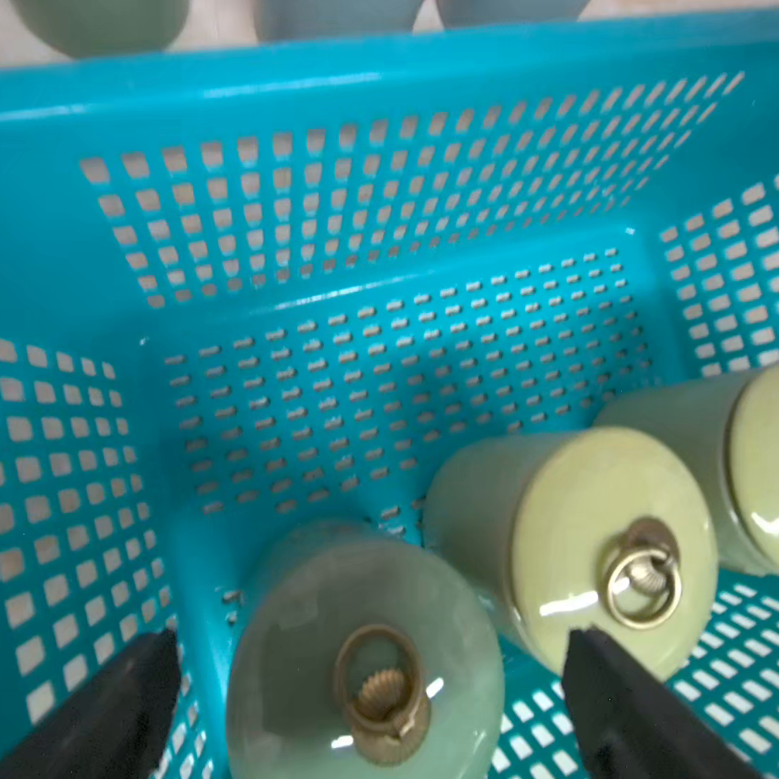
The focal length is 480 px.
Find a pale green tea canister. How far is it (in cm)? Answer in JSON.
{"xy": [364, 699], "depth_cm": 12.1}
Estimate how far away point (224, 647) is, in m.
0.204
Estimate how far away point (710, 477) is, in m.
0.181
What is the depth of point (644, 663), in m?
0.147
